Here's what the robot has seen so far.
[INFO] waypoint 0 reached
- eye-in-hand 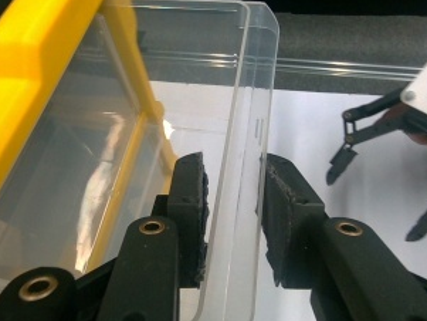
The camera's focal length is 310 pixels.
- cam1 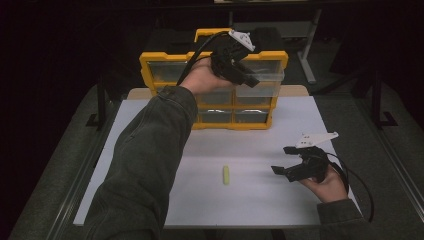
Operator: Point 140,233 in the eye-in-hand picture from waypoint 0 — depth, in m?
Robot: approx. 0.070 meters
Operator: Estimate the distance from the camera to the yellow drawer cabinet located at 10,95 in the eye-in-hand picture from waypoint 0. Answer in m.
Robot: approx. 0.091 meters
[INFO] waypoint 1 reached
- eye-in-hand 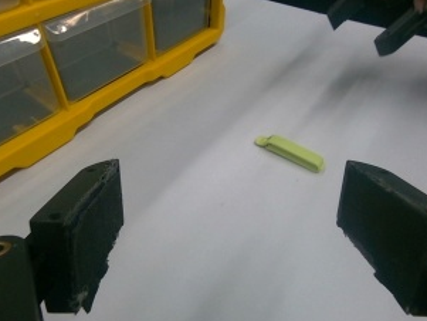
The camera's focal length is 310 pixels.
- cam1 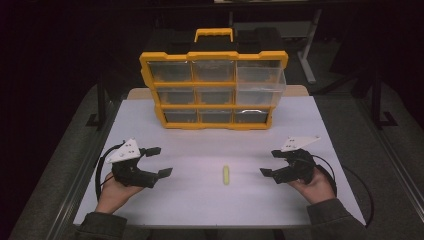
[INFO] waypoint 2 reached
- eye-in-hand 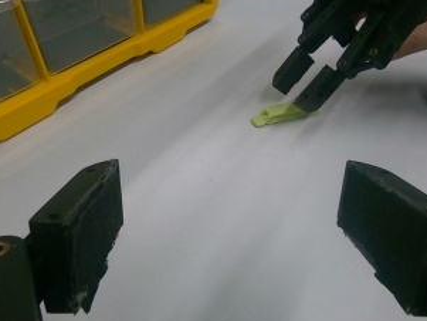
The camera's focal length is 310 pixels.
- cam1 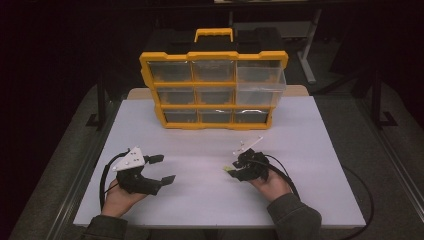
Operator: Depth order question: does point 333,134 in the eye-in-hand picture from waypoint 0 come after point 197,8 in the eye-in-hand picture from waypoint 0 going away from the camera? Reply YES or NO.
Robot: YES
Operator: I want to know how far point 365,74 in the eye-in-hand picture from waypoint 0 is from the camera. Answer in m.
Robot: approx. 1.368 meters
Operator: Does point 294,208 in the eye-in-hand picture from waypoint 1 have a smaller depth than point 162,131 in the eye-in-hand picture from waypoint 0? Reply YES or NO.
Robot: NO
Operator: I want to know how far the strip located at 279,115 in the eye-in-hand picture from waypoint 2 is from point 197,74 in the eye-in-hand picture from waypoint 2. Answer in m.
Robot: approx. 0.109 meters
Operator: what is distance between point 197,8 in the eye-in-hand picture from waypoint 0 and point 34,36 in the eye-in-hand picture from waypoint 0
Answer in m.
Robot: approx. 0.059 meters
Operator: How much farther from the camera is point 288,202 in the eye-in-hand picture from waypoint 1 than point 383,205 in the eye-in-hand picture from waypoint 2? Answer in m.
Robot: 0.182 meters
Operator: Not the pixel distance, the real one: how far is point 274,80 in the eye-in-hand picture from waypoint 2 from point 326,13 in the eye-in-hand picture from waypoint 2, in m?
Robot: approx. 0.069 meters
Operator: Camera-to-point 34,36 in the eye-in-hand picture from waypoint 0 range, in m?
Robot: approx. 0.092 meters
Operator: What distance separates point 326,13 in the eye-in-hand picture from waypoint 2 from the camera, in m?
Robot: approx. 0.265 meters
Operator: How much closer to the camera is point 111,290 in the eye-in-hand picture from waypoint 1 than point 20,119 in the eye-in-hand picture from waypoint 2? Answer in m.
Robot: 0.052 meters
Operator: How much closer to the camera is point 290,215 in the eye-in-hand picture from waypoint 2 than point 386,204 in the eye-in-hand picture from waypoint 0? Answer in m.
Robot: 0.159 meters
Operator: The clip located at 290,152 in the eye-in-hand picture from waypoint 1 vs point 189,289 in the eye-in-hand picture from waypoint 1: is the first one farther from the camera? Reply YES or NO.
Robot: YES
